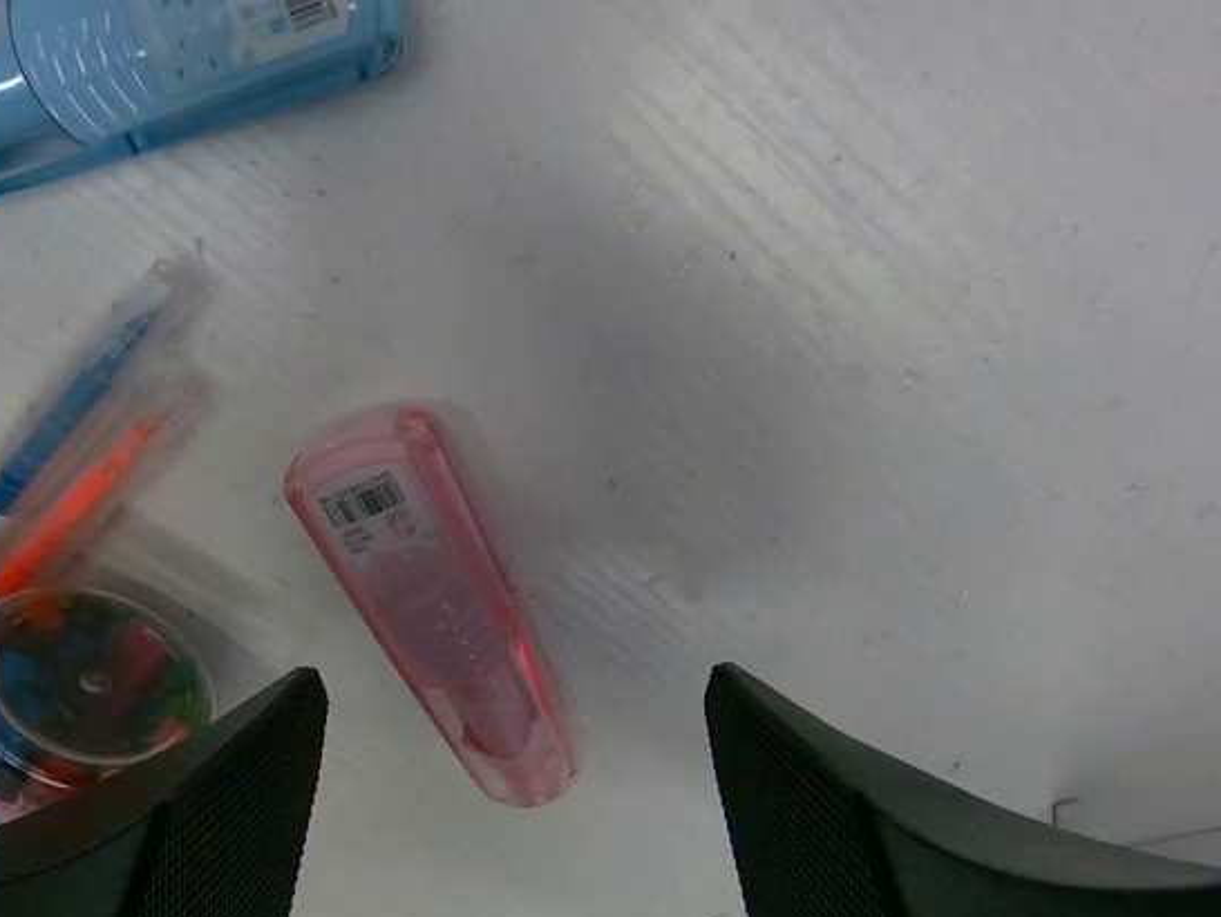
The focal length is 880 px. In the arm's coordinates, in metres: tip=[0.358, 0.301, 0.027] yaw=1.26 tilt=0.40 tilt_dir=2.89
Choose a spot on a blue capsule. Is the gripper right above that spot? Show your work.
Blue capsule: at (103, 79)
Where the gripper would land: (516, 637)
Offset right in the image ≈ -0.053 m
Offset up in the image ≈ 0.087 m
Image right, in the arm's axes = (cos(yaw), sin(yaw)) = (cos(1.26), sin(1.26)) = (0.306, 0.952)
Image up, in the arm's axes = (-sin(yaw), cos(yaw)) = (-0.952, 0.306)
Move = offset right * image right + offset up * image up = -0.053 * (0.306, 0.952) + 0.087 * (-0.952, 0.306) = (-0.099, -0.024) m
Target = tip + move = (0.358, 0.301) + (-0.099, -0.024) = (0.259, 0.277) m
Distance to move = sqrt((-0.099)^2 + (-0.024)^2) = 0.102 m
Lined up (within 0.02 m)? 0.102 >= 0.02, so no
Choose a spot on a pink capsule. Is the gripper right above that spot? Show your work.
Pink capsule: at (432, 604)
Where the gripper would land: (516, 637)
Offset right in the image ≈ -0.014 m
Offset up in the image ≈ 0.008 m
Image right, in the arm's axes = (cos(yaw), sin(yaw)) = (cos(1.26), sin(1.26)) = (0.306, 0.952)
Image up, in the arm's axes = (-sin(yaw), cos(yaw)) = (-0.952, 0.306)
Move = offset right * image right + offset up * image up = -0.014 * (0.306, 0.952) + 0.008 * (-0.952, 0.306) = (-0.012, -0.011) m
Target = tip + move = (0.358, 0.301) + (-0.012, -0.011) = (0.346, 0.290) m
Distance to move = sqrt((-0.012)^2 + (-0.011)^2) = 0.016 m
Lined up (within 0.02 m)? 0.016 < 0.02, so yes
